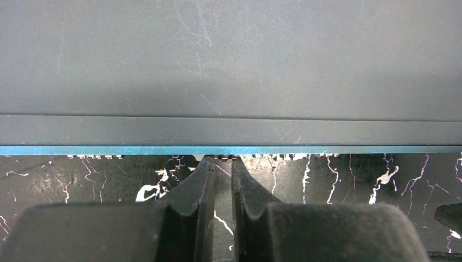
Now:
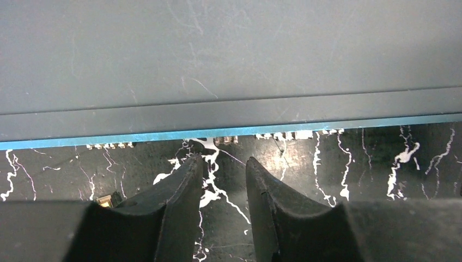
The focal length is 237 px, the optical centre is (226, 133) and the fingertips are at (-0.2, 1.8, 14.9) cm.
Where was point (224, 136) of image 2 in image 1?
[223, 154]
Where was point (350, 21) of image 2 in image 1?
[357, 48]
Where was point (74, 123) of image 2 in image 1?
[55, 129]
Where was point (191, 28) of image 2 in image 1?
[199, 38]
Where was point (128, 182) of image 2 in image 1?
[108, 193]
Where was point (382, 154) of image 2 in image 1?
[366, 175]
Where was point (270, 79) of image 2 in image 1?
[276, 100]
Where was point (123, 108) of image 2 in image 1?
[116, 117]
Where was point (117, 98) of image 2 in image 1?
[110, 106]
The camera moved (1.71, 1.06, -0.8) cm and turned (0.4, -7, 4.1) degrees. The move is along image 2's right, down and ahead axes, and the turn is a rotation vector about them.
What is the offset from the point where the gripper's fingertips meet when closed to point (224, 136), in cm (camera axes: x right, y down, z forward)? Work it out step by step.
Same point in image 1: (223, 154)
Lens distortion: small
Corrected for the turn = (223, 154) rotated by (-0.4, 7, -4.1) degrees = (254, 155)
Shift in x = 254 - 224 = 30 px
Pixels from centre = 254 - 226 = 28 px
Depth = (focal length * move right - pixels from centre * move ahead) / shift = (237 * 1.71 - 28 * (-0.8)) / 30 = (405.27 - (-22.4)) / 30 = 427.67 / 30 = 14.3 cm
Right of the camera = (x - centre x) * depth / focal length = (224 - 226) * 14.3 / 237 = -0.1 cm
Down from the camera = (y - centre y) * depth / focal length = (136 - 133) * 14.3 / 237 = 0.2 cm
Offset = (right, down, depth) - fingertips = (-0.1, 0.2, 14.3) - (-0.2, 1.8, 14.9) = (0.1, -1.6, -0.6) cm
Would closing now pinch that exact spot? maybe
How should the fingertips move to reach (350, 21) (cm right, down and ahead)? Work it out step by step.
Same point in image 1: (357, 48)
Lens distortion: small
Corrected for the turn = (357, 48) rotated by (-0.4, 7, -4.1) degrees = (390, 32)
Shift in x = 390 - 350 = 40 px
Pixels from centre = 390 - 226 = 164 px
Depth = (focal length * move right - pixels from centre * move ahead) / shift = (237 * 1.71 - 164 * (-0.8)) / 40 = (405.27 - (-131.2)) / 40 = 536.47 / 40 = 13.4 cm
Right of the camera = (x - centre x) * depth / focal length = (350 - 226) * 13.4 / 237 = 7.0 cm
Down from the camera = (y - centre y) * depth / focal length = (21 - 133) * 13.4 / 237 = -6.3 cm
Offset = (right, down, depth) - fingertips = (7.0, -6.3, 13.4) - (-0.2, 1.8, 14.9) = (7.2, -8.1, -1.5) cm
Would closing now pinch that exact spot? no
